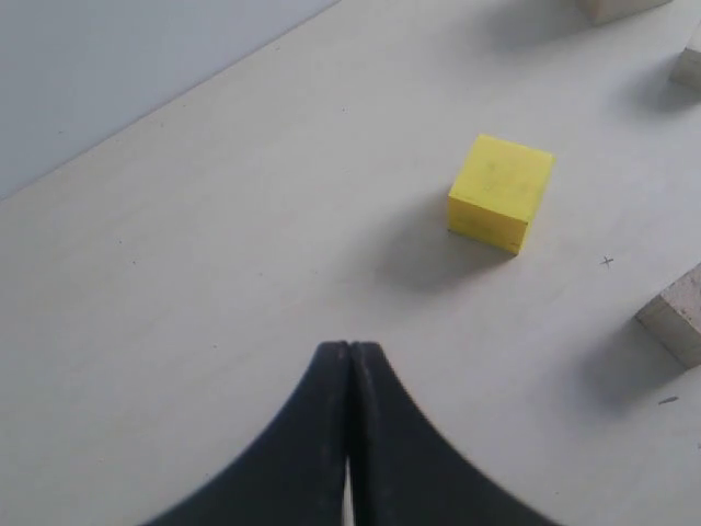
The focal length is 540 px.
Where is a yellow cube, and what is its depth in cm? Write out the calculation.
Position in the image: (495, 196)
Opposite edges: (479, 239), (514, 144)
Apparent span = √((514 − 479)² + (239 − 144)²) = 101 px
Actual span ≈ 7.9 cm
Distance = focal length × actual span ÷ apparent span = 540 × 7.9 ÷ 101 = 42.2 cm
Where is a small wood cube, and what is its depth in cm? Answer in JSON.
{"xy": [670, 317], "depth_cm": 35.8}
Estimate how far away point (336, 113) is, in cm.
52.1
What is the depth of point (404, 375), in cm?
40.6
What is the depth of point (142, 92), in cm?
54.2
